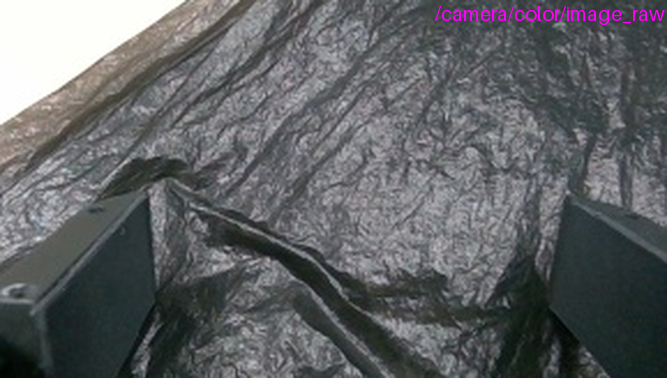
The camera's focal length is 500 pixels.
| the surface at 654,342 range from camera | 8cm |
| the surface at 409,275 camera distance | 13cm |
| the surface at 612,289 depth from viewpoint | 9cm |
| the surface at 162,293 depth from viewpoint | 12cm |
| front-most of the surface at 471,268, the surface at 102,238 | the surface at 102,238 |
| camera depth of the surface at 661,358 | 8cm |
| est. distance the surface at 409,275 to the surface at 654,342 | 6cm |
